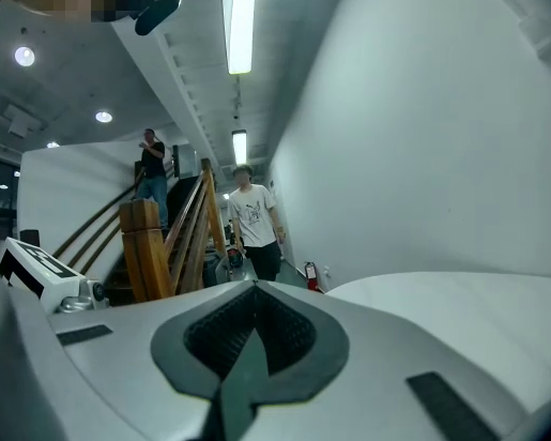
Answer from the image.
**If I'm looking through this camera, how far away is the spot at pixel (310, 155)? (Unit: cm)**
149.7 centimetres.

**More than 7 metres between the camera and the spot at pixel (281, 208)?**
No.

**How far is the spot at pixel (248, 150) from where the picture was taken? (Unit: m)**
3.243 metres.

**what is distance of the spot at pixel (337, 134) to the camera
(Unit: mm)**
1013 millimetres.

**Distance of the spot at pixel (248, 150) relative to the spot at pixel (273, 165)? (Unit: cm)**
70.6 centimetres.

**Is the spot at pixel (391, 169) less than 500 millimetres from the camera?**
No.

